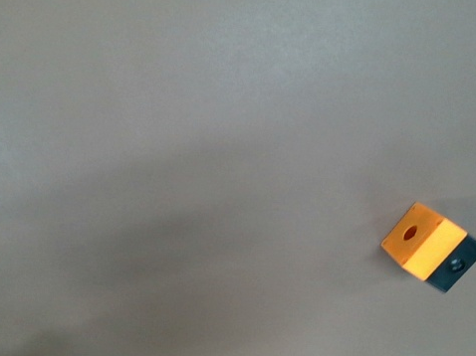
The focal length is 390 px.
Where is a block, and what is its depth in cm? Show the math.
Pixel: (429, 245)
Endpoints: (411, 273), (452, 222)
Apparent span = sqrt((452 - 411)^2 + (273 - 222)^2) = 65 px
Real span: about 7.2 cm
Distance from the camera = focal length * real span / apparent span = 390 * 7.2 / 65 = 43.2 cm
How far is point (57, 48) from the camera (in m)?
0.46
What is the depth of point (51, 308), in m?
0.58
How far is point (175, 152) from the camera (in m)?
0.49
